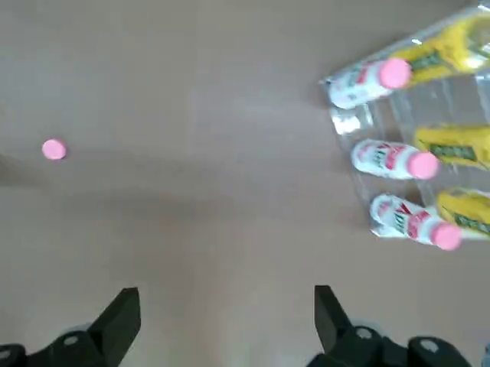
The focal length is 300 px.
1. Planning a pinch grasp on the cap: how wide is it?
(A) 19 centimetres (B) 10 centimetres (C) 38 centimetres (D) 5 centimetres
D
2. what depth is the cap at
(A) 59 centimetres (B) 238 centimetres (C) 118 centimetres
A
